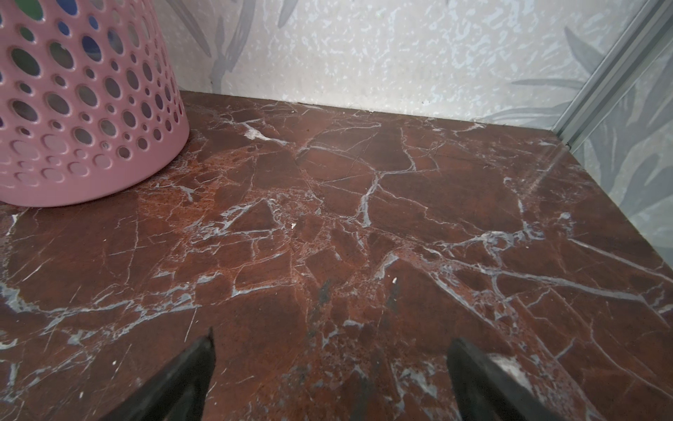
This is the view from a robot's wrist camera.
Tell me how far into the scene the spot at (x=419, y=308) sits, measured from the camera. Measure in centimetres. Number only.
18.0
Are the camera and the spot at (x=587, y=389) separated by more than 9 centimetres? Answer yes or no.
Yes.
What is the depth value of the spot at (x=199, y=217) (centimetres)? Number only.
23.0
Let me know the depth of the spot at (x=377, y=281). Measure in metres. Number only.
0.193
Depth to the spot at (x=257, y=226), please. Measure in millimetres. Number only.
225
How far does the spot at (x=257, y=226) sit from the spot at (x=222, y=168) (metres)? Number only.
0.098
